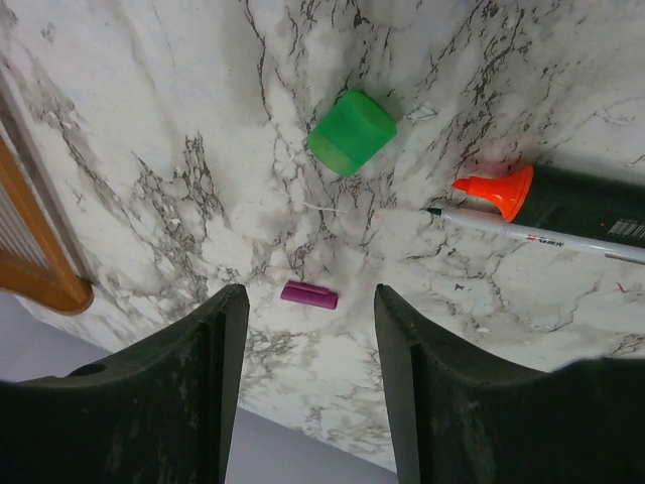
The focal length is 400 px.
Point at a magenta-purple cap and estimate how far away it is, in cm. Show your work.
Location: (303, 292)
Edges: (283, 289), (337, 300)
Span in pixels = √((337 - 283)² + (300 - 289)²) = 55 px
True span ≈ 3.9 cm
Depth = focal length · true span / span in pixels = 400 · 3.9 / 55 = 28.4 cm
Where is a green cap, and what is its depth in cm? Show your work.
Location: (357, 128)
Edges: (322, 162), (378, 106)
Span in pixels = √((378 - 322)² + (162 - 106)²) = 79 px
True span ≈ 3.4 cm
Depth = focal length · true span / span in pixels = 400 · 3.4 / 79 = 17.2 cm
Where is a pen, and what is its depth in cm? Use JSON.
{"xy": [489, 222], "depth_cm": 18.0}
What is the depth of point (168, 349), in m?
0.09
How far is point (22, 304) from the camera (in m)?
0.61
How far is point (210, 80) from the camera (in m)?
0.18
